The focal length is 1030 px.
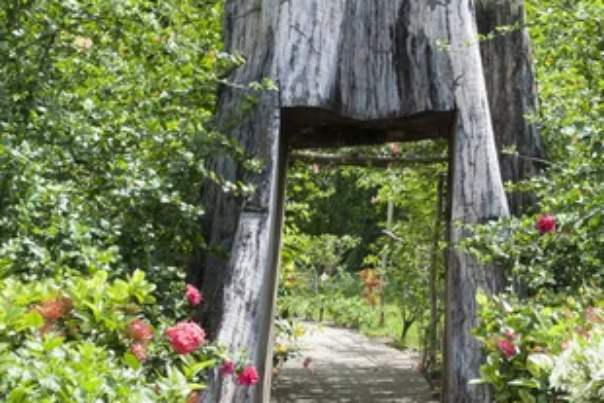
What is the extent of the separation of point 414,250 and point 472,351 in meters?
5.73

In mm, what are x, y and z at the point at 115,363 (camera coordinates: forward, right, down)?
(3723, -668, 583)

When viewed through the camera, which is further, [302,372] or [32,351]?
[302,372]

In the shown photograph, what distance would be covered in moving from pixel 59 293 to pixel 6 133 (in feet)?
5.04

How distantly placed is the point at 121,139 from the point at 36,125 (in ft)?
1.44

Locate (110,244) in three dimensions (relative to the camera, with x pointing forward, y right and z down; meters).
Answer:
(5.27, -0.97, 0.22)

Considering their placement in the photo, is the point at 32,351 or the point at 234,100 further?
the point at 234,100

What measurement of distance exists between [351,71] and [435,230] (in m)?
4.26

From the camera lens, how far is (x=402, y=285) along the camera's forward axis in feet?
41.3

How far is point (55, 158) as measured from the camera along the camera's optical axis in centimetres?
540

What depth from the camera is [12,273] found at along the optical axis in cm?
491

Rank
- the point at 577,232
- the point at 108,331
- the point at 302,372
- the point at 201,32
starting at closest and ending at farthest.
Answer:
the point at 108,331, the point at 577,232, the point at 201,32, the point at 302,372

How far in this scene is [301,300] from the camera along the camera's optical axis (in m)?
16.2

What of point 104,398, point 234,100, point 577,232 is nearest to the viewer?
point 104,398

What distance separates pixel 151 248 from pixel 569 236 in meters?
2.08

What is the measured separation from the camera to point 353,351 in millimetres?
14318

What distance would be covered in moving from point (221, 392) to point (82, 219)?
112 cm

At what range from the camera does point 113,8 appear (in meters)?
5.48

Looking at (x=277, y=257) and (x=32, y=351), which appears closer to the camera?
(x=32, y=351)

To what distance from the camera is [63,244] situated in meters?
5.09

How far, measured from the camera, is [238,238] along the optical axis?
5.23 meters

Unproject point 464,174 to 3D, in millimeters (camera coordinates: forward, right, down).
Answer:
(5282, 840, -141)

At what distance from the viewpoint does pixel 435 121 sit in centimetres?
565
